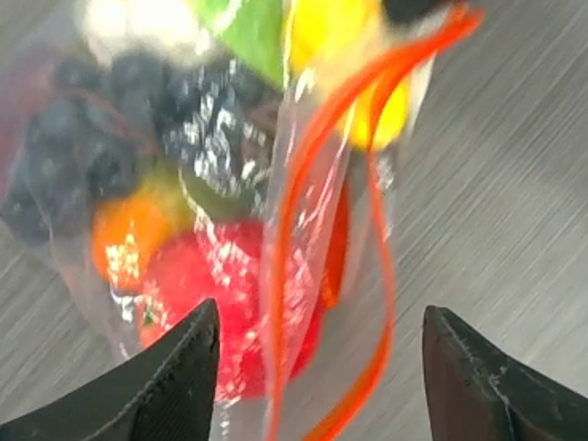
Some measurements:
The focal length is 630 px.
<question>In this image, is the red fruit at pixel (204, 265) less than 2 inches from the tips of the fingers? Write 1 for yes and 0 for no.</question>
<answer>0</answer>
<question>Tell me whether the jaws would still fall short of the yellow fake fruit at pixel (338, 7) once pushed 3.9 inches along their axis. Write 1 for yes and 0 for no.</question>
<answer>1</answer>
